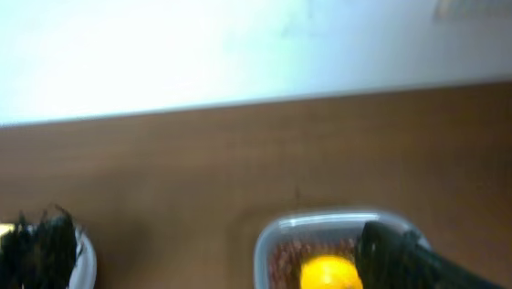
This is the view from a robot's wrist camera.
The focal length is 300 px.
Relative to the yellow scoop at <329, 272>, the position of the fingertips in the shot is higher.
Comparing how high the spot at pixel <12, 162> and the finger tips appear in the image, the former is higher.
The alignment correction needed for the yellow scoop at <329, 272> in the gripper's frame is 10.3 cm to the right and 17.3 cm down.
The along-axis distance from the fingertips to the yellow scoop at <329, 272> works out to 12.5 cm.
